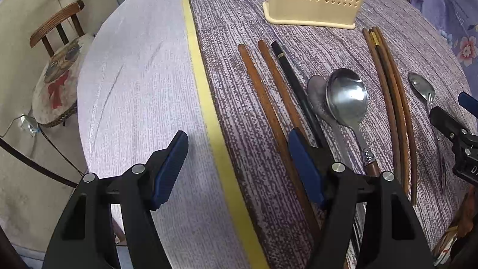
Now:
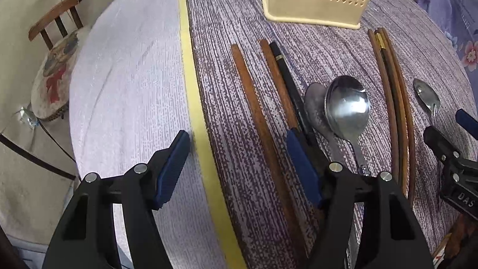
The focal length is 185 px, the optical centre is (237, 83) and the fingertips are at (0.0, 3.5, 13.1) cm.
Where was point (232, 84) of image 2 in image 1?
[240, 80]
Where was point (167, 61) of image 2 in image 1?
[176, 61]
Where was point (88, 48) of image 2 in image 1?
[92, 55]
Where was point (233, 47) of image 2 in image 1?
[240, 47]
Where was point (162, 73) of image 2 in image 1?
[172, 72]
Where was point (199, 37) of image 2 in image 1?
[206, 39]
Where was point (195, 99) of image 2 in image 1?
[206, 94]
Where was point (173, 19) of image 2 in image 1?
[179, 23]
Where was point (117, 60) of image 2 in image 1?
[124, 63]
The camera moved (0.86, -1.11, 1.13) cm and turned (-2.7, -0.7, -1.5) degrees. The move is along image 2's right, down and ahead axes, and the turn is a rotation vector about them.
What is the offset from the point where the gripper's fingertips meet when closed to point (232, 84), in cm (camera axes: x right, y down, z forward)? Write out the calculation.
In image 1: (240, 80)
Lens distortion: small
Without the rotation = (240, 80) rotated by (2.7, 0.7, 1.5) degrees = (242, 71)
Parallax in y = 71 - 84 = -13 px
Pixels from centre = 71 - 83 = -12 px
Depth = (focal length * move down - pixels from centre * move ahead) / parallax = (185 * (-1.11) - (-12) * 1.13) / (-13) = (-205.35 - (-13.56)) / (-13) = -191.79 / (-13) = 14.8 cm
Right of the camera = (x - centre x) * depth / focal length = (232 - 237) * 14.8 / 185 = -0.4 cm
Down from the camera = (y - centre y) * depth / focal length = (84 - 83) * 14.8 / 185 = 0.1 cm
Offset = (right, down, depth) - fingertips = (-0.4, 0.1, 14.8) - (0.0, 3.5, 13.1) = (-0.4, -3.4, 1.7) cm
Would closing now pinch that exact spot? no
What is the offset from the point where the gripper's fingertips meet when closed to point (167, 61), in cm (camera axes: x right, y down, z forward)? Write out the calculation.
In image 1: (176, 61)
Lens distortion: too large to triangulate
Estimated depth: about 17.0 cm
Right of the camera: about -6.9 cm
Down from the camera: about -2.2 cm
Offset = (right, down, depth) - fingertips = (-6.9, -2.2, 17.0) - (0.0, 3.5, 13.1) = (-6.9, -5.7, 3.9) cm
Would closing now pinch that exact spot? no
